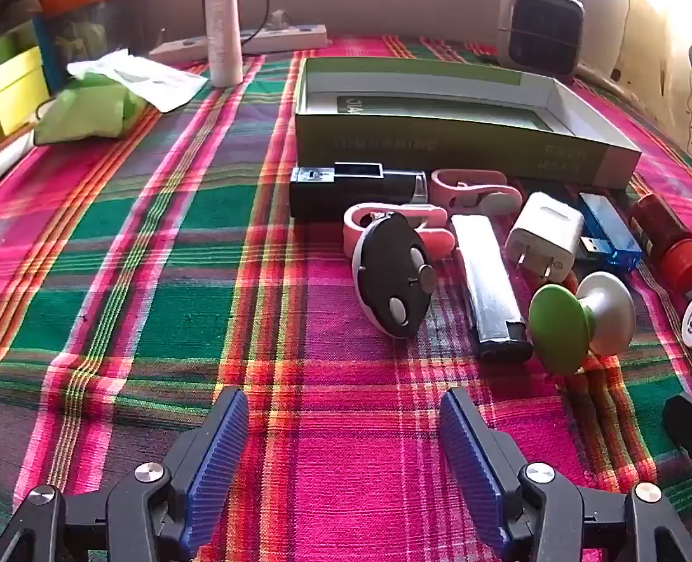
What's the length of the vector from the white charger @ (545,237) to the open green box @ (462,143)? (in m) -> approximately 0.084 m
Which is nearer in depth, the black oval remote @ (394,276) or the blue USB stick @ (609,232)? -> the black oval remote
So how far away from us is the small heater @ (539,28) in this picture? (in m) -> approximately 0.384 m
depth from camera for the green-and-white knob @ (580,317)
(in m) -> approximately 0.113 m
depth check: the open green box @ (462,143) vs the point at (289,28), which is farther -> the point at (289,28)
what is distance of the red-capped bottle @ (669,238) to the camera
(in m) -> approximately 0.160 m
